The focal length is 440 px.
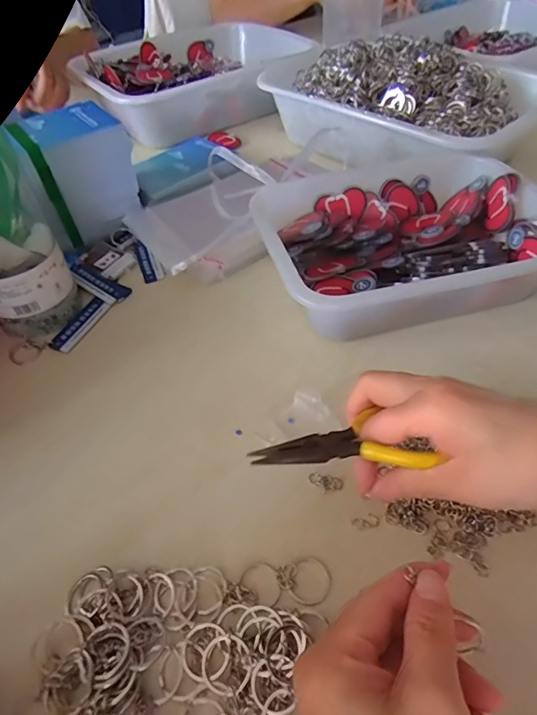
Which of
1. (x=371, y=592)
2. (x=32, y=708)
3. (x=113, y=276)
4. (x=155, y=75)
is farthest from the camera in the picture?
(x=155, y=75)

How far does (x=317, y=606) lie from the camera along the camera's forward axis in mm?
238

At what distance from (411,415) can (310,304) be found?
121 millimetres

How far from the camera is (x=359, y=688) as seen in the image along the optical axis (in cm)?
15.6

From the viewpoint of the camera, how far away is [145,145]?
0.634 m

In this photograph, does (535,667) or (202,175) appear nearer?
(535,667)

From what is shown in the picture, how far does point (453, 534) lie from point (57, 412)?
284mm

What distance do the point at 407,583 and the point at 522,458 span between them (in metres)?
0.077

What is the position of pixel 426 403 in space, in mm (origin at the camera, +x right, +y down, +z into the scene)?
(77, 23, 215)

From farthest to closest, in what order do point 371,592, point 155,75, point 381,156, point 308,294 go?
point 155,75, point 381,156, point 308,294, point 371,592

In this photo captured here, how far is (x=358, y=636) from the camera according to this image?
171 mm

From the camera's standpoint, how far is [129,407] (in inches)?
13.21

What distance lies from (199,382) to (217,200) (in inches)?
9.95

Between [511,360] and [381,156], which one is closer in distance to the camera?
[511,360]

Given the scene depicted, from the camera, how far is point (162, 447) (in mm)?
312

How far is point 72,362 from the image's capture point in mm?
365

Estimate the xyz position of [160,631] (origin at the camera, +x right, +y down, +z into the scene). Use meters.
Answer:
(-0.057, 0.144, 0.233)

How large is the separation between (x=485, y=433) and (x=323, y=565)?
0.119 m

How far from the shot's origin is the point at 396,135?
0.471 m

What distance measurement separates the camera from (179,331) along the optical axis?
1.279 feet

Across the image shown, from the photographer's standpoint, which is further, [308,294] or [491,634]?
[308,294]

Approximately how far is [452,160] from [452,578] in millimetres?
392

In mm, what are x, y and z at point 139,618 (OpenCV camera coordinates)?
(-68, 139, 236)
